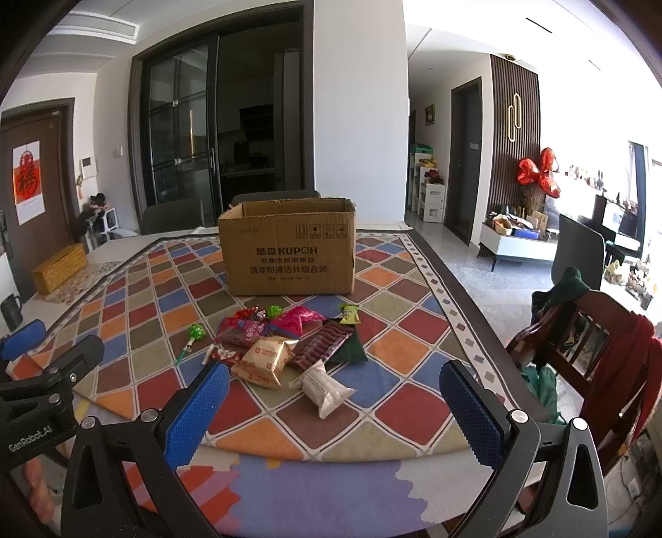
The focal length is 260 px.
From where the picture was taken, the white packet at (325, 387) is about 25.2 cm away.
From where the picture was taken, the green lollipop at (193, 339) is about 33.6 cm away.
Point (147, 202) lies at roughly 167.1 cm from the camera.
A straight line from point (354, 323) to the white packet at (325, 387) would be 12.5 cm long.
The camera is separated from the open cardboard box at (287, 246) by 40.8 cm.
